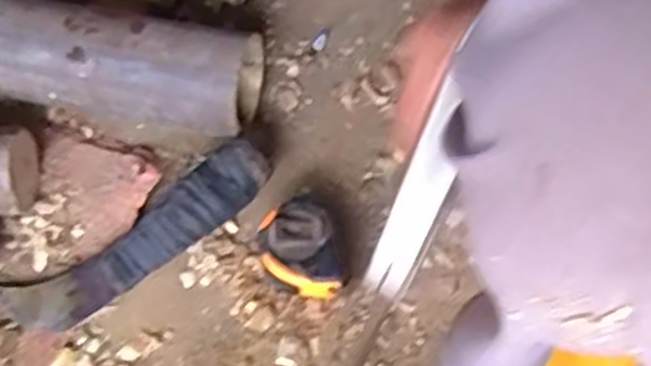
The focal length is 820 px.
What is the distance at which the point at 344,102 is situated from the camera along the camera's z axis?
65.6cm

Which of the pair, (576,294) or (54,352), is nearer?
(576,294)

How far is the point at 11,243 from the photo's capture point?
60.0 centimetres

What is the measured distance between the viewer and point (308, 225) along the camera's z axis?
1.866 feet

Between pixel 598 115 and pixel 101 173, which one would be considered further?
pixel 101 173

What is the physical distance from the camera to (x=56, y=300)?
0.57 metres

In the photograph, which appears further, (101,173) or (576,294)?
(101,173)

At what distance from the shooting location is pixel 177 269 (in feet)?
1.95

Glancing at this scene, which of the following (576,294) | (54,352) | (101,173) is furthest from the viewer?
(101,173)

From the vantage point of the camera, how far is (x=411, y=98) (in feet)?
1.29

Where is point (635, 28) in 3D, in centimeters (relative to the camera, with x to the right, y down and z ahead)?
(6.2, -3.1, 15.9)

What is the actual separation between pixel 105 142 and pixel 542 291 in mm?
507

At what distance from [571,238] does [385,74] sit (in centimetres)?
50.4

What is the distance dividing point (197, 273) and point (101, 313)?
7.0cm

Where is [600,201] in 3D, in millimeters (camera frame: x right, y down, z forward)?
(56, 4, 164)

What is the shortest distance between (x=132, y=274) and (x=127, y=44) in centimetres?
16.4

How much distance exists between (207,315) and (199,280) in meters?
0.03

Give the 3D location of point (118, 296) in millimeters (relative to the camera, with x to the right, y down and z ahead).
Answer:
(-144, 79, 581)

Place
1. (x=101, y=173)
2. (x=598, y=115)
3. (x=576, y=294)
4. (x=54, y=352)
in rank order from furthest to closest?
(x=101, y=173)
(x=54, y=352)
(x=576, y=294)
(x=598, y=115)

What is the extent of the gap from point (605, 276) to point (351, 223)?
0.43 meters

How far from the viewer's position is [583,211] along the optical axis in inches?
6.57

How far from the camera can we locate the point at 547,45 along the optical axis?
0.17 metres

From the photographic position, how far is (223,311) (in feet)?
1.90
